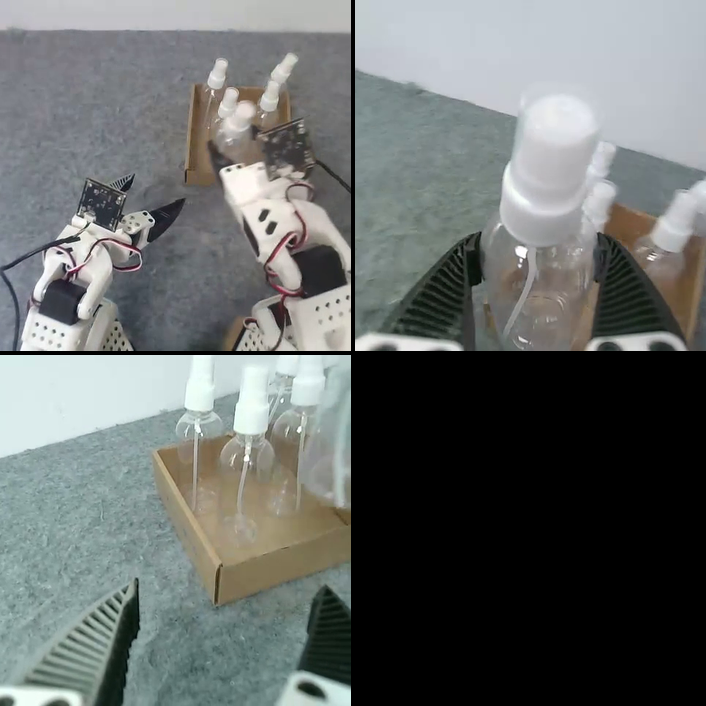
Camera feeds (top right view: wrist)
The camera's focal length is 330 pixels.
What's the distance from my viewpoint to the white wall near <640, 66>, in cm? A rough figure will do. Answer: Its depth is about 49 centimeters.
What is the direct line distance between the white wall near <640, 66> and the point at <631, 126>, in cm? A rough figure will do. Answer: Roughly 11 centimeters in a straight line.
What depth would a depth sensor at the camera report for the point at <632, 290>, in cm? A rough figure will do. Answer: I'd estimate 9 centimeters.
